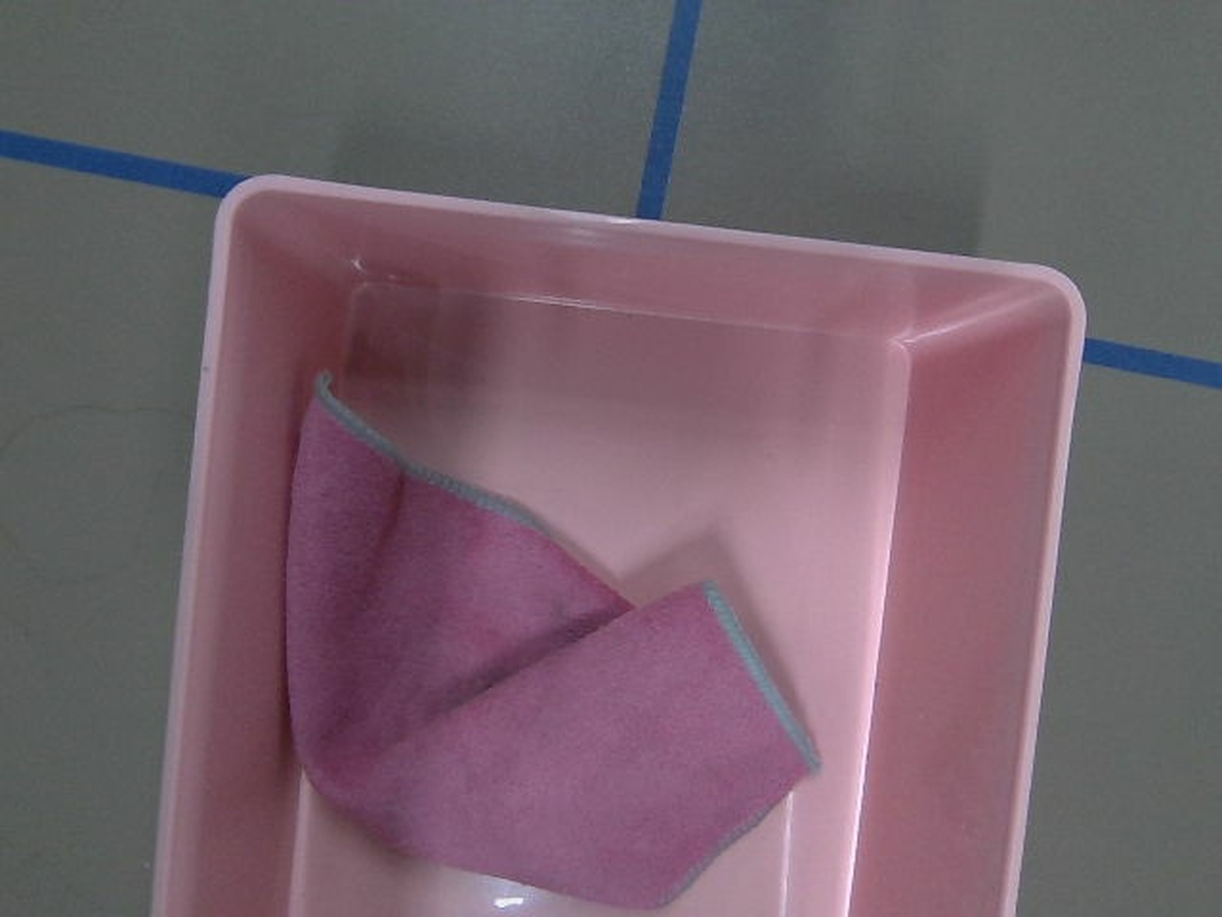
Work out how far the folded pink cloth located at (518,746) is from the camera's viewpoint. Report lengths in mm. 318 millimetres, roughly.
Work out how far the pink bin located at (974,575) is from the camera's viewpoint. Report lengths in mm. 290 millimetres, roughly.
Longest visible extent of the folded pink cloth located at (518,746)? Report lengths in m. It's about 0.198 metres long.
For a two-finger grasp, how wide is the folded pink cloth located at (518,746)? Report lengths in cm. The folded pink cloth located at (518,746): about 12.1 centimetres.
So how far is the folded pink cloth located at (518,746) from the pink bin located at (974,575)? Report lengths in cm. Estimated: 16.9 centimetres.
